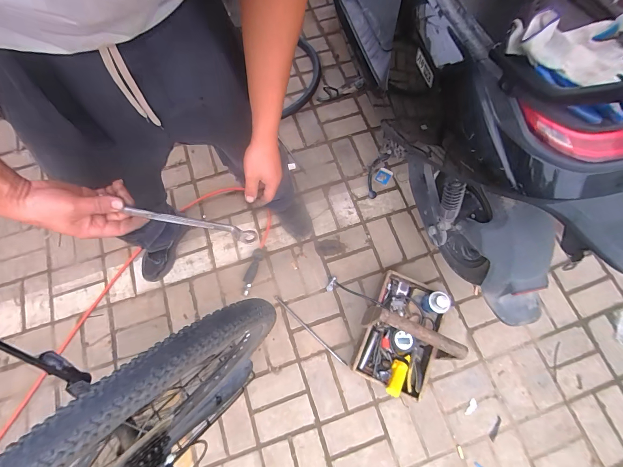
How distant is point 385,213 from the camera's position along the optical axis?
1.17 m

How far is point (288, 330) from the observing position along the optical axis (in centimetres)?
103.3

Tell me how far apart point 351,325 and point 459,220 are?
1.634ft

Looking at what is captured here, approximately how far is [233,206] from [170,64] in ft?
2.49

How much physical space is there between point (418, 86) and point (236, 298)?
0.92m

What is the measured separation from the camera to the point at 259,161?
1.590 feet

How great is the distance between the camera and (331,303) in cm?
106.3

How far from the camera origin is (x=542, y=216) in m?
0.66

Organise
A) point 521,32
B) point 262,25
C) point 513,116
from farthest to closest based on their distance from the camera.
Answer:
point 513,116 > point 521,32 > point 262,25

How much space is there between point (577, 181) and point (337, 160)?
853 millimetres

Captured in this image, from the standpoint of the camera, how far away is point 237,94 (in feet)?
1.72

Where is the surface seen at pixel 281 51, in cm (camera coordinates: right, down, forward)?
(-4.2, -25.3, 40.9)

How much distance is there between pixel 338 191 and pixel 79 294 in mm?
1044

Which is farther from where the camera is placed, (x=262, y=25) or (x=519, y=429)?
(x=519, y=429)

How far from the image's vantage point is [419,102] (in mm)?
903

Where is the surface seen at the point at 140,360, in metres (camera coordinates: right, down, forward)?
(-0.185, 0.138, 0.320)

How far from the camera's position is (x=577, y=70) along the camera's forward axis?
42.9 cm

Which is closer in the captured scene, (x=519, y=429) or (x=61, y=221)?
(x=61, y=221)

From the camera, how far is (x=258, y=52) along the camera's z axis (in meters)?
0.41

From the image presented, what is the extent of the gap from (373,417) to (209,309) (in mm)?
656

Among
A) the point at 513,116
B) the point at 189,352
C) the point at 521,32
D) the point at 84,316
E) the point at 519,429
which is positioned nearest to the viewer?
the point at 189,352

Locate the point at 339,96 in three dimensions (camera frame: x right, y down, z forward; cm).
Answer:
(11.4, -55.1, 118.1)

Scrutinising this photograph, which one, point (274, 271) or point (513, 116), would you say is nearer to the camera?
point (513, 116)
